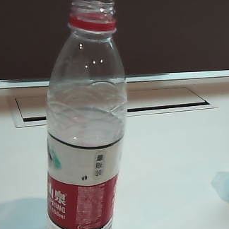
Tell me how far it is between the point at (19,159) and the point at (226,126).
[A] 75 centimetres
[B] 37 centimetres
[B] 37 centimetres
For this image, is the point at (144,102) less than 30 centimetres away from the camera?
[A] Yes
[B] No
[B] No
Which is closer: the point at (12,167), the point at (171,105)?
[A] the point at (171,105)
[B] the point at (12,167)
[B] the point at (12,167)
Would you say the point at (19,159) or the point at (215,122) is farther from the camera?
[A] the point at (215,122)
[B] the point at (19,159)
[A] the point at (215,122)
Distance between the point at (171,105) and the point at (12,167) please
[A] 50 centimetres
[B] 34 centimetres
[B] 34 centimetres
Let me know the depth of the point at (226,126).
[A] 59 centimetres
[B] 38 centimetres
[A] 59 centimetres
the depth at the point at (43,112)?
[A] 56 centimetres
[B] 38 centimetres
[A] 56 centimetres
